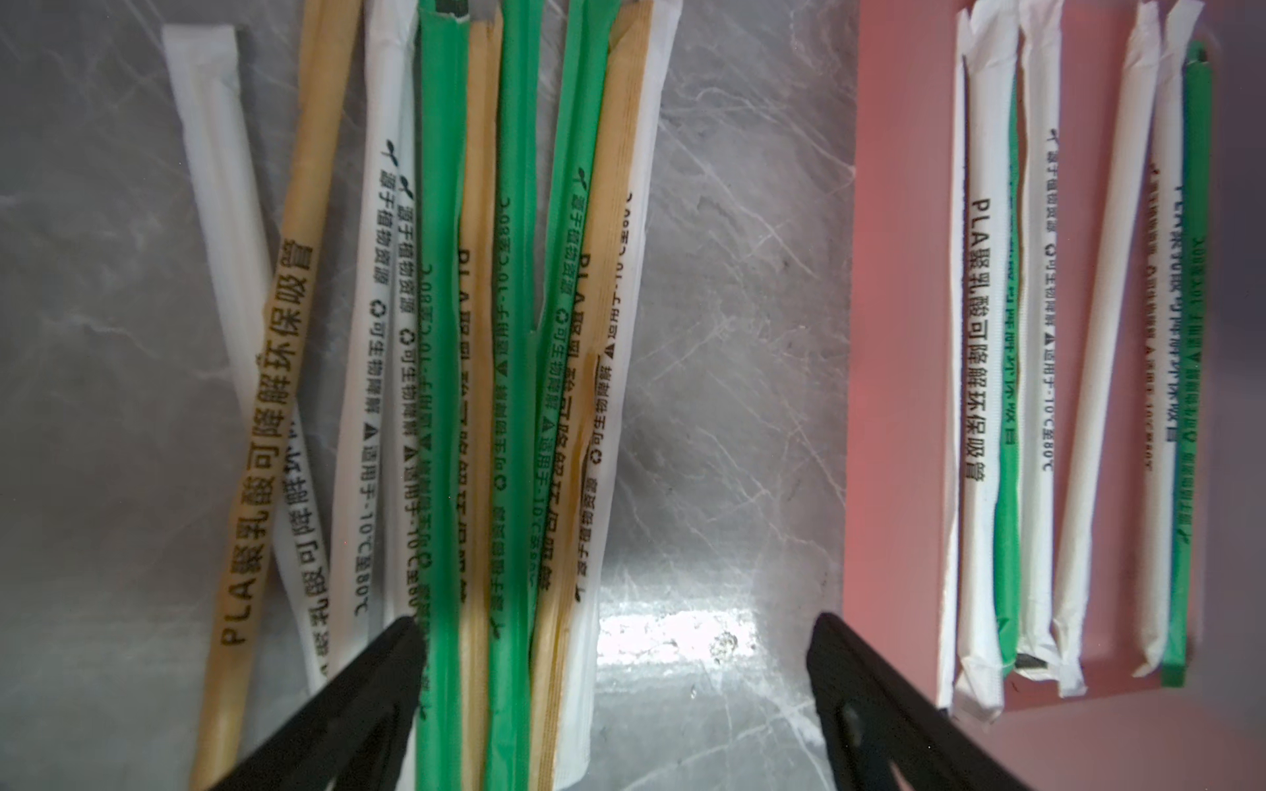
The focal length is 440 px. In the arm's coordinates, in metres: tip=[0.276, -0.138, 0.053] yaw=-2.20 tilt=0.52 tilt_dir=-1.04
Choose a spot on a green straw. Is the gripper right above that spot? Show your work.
Green straw: pixel (577, 100)
Spot straight below the gripper: (595, 574)
Offset right in the picture ≈ -0.005 m
Offset up in the picture ≈ 0.130 m
Picture right, in the arm's axes = (cos(yaw), sin(yaw)) = (cos(-2.20), sin(-2.20)) = (-0.589, -0.808)
Picture up, in the arm's axes = (-sin(yaw), cos(yaw)) = (0.808, -0.589)
Move = offset right · picture right + offset up · picture up = -0.005 · (-0.589, -0.808) + 0.130 · (0.808, -0.589) = (0.108, -0.073) m
Target = tip + move = (0.276, -0.138) + (0.108, -0.073) = (0.384, -0.211) m
Distance to move = √(0.108² + (-0.073)²) = 0.130 m
Lined up (within 0.02 m)? 0.130 ≥ 0.02, so no
